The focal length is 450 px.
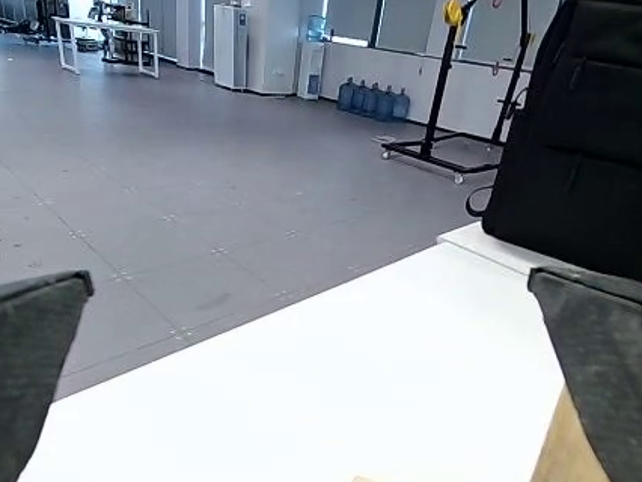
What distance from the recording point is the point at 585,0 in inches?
29.54

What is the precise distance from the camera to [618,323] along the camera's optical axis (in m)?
0.07

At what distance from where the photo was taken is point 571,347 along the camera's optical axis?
78 millimetres

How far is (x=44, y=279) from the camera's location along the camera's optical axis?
0.277 ft

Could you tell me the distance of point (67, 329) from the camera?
0.295 feet

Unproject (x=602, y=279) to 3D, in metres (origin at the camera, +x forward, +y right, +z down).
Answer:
(0.074, 0.047, 0.006)

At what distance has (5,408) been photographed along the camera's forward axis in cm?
7.2

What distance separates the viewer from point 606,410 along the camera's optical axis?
68 mm

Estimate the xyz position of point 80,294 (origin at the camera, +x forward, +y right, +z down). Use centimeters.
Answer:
(9.5, -4.9, 1.1)

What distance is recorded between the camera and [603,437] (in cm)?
6.9

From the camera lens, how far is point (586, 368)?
0.07m
